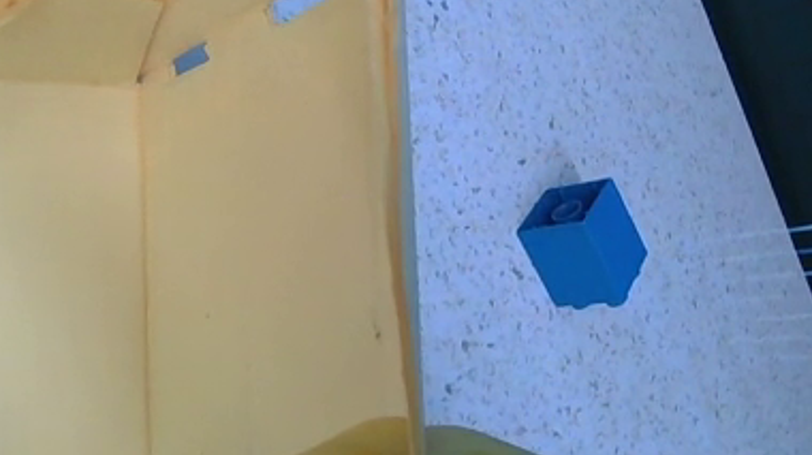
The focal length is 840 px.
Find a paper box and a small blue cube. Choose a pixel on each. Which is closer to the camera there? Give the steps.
Paper box: at (48, 302), depth: about 18.0 cm
Small blue cube: at (584, 244), depth: about 31.9 cm
Compare the depths: 18.0 < 31.9
Answer: paper box
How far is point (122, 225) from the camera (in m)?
0.190
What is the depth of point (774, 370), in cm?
50.6
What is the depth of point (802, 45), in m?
0.535
